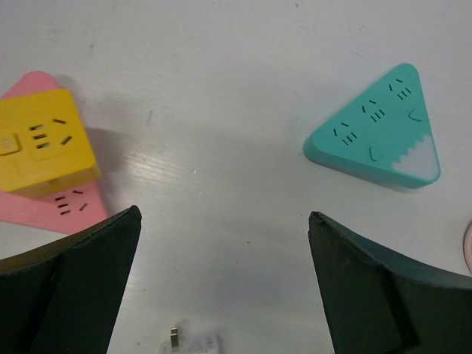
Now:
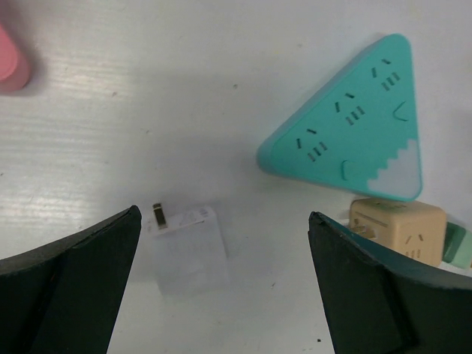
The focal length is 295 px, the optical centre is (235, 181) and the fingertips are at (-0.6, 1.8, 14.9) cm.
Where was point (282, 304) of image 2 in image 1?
out of view
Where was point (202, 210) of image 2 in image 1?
[209, 338]
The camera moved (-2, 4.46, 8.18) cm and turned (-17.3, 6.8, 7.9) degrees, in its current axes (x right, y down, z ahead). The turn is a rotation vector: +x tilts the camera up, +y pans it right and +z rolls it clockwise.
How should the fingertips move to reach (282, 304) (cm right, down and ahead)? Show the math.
Match in image 1: out of view, so can't triangulate
Depth ≈ 28.0 cm
Right of the camera = (x − centre x) × depth ÷ focal length = (282 − 235) × 28.0 ÷ 295 = 4.5 cm
Down from the camera = (y − centre y) × depth ÷ focal length = (304 − 181) × 28.0 ÷ 295 = 11.7 cm
Offset = (right, down, depth) − fingertips = (4.5, 11.7, 28.0) − (-0.6, 1.8, 14.9) = (5.1, 9.9, 13.1) cm
Between the fingers? no
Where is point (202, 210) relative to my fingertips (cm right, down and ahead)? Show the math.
Match in image 1: (209, 338)
Lens distortion: small, but the parallax is too slight for a reliable depth
Depth ≈ 23.1 cm
Right of the camera = (x − centre x) × depth ÷ focal length = (202 − 235) × 23.1 ÷ 295 = -2.6 cm
Down from the camera = (y − centre y) × depth ÷ focal length = (210 − 181) × 23.1 ÷ 295 = 2.3 cm
Offset = (right, down, depth) − fingertips = (-2.6, 2.3, 23.1) − (-0.6, 1.8, 14.9) = (-2.0, 0.5, 8.2) cm
Between the fingers? no
